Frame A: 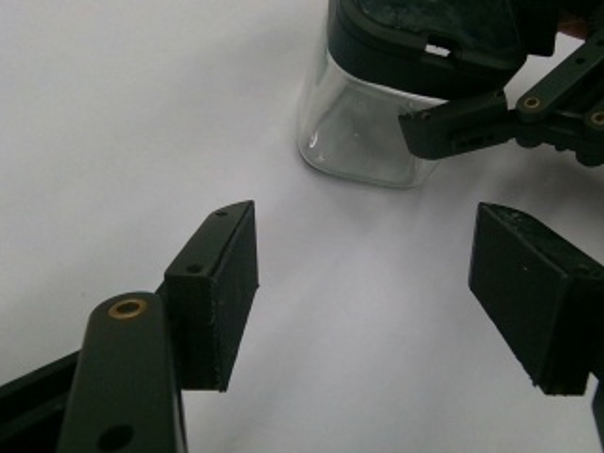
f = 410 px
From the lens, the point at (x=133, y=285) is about 16.5 cm away.
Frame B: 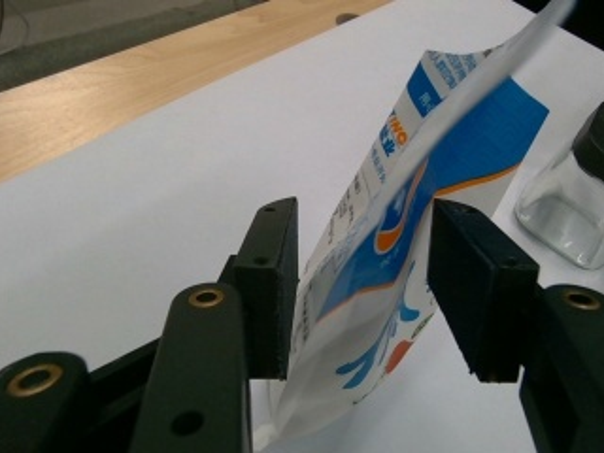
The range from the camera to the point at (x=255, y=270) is 7.7 cm.
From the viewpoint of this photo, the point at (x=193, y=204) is 25.2 cm away.
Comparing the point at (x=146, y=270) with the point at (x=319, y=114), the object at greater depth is the point at (x=319, y=114).
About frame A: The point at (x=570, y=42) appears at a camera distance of 31.0 cm.
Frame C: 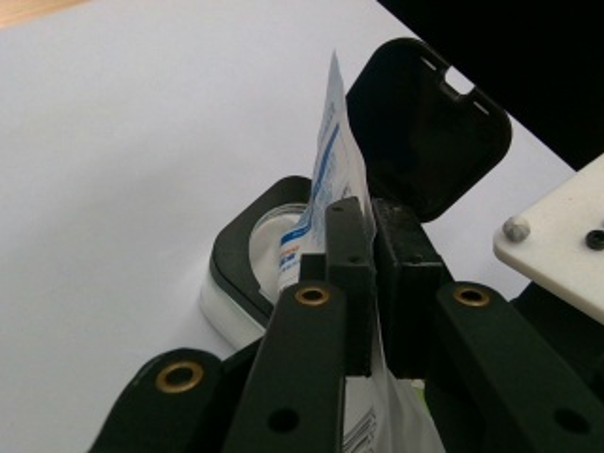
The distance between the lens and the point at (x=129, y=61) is 32.1 cm.
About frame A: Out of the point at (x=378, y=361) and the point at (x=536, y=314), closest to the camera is the point at (x=536, y=314).
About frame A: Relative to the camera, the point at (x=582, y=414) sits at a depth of 17.3 cm.
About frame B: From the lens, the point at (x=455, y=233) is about 8.8 cm away.
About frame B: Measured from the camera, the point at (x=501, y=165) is 11.8 cm away.
